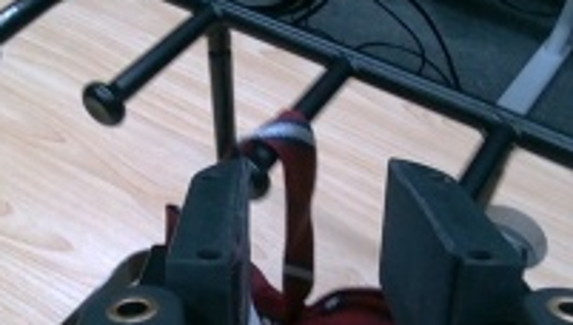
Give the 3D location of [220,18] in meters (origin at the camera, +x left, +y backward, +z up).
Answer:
(0.019, -0.184, 0.042)

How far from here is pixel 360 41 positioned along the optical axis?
164.1 cm

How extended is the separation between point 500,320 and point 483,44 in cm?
168.8

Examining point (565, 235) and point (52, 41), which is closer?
point (565, 235)

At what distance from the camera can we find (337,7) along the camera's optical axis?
1.75m

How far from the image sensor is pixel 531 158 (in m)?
0.42

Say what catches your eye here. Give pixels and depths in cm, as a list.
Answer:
- rack (377, 75): 16.6 cm

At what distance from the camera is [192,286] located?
0.07 meters

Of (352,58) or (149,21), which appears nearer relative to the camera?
(352,58)

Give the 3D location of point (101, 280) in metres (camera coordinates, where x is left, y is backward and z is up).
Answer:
(0.102, -0.335, -0.065)

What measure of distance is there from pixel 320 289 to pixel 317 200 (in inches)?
2.55

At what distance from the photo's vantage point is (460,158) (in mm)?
419

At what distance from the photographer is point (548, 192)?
40.1 centimetres

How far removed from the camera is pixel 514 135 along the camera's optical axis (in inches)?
5.93

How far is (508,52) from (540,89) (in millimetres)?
193

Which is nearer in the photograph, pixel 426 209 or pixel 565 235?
pixel 426 209

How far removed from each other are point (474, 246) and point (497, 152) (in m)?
0.07

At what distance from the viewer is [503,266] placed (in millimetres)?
74
